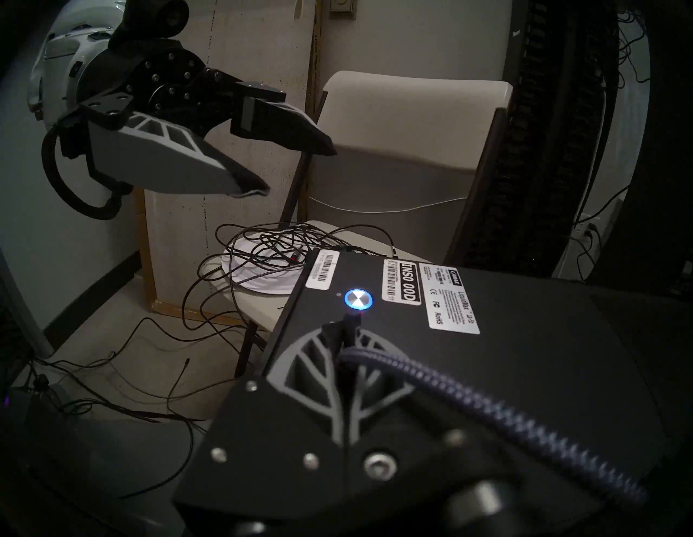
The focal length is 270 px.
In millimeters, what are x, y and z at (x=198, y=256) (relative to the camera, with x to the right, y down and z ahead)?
(-540, -22, 954)

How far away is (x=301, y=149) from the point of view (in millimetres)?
175

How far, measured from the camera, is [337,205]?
1027mm

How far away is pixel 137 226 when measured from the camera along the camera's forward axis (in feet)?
3.044

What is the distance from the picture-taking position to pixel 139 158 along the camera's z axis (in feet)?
0.308

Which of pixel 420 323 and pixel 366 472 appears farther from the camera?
pixel 420 323

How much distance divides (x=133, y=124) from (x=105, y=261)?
134.9 cm

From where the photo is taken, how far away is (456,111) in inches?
21.32

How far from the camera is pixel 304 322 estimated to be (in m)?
0.147

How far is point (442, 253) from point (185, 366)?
3.443 feet

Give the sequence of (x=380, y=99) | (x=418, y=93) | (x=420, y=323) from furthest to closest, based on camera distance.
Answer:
1. (x=380, y=99)
2. (x=418, y=93)
3. (x=420, y=323)

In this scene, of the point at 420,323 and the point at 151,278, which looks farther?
the point at 151,278

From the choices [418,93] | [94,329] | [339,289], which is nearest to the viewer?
[339,289]

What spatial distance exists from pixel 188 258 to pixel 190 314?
0.232 metres

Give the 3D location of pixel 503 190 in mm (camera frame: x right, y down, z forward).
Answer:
(531, -239, 822)

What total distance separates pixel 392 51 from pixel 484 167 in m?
0.561

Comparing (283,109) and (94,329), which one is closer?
(283,109)

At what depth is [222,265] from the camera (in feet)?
1.766

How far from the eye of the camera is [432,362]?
130mm

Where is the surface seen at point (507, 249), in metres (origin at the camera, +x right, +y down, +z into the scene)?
(0.585, -0.048, 0.892)

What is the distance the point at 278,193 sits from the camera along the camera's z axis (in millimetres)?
840

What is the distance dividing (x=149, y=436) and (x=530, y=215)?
130.2 centimetres
